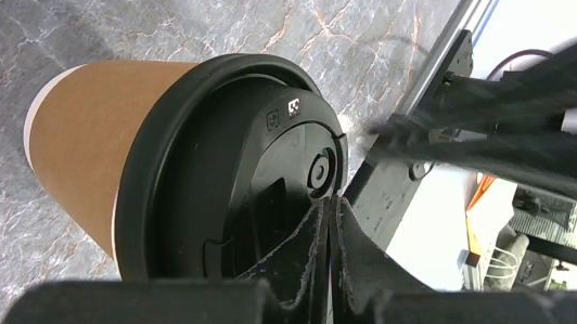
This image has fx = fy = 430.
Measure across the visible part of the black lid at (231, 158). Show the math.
True size ≈ 8.2 cm
Edges: (117, 260), (314, 85)
Size in the image = √((314 - 117)² + (260 - 85)²) = 264 px
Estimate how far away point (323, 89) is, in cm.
31.9
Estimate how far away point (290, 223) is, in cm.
13.4
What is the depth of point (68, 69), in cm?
16.8
